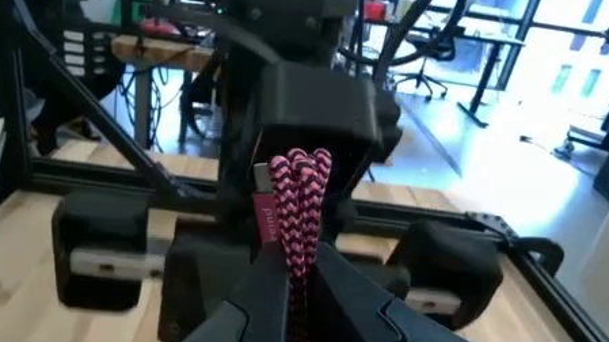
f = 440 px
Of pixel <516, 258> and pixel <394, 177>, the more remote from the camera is pixel <394, 177>.
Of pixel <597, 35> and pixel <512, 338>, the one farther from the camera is pixel <597, 35>.
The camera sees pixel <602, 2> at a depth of 4.12 m.
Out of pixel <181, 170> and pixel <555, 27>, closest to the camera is pixel <181, 170>.
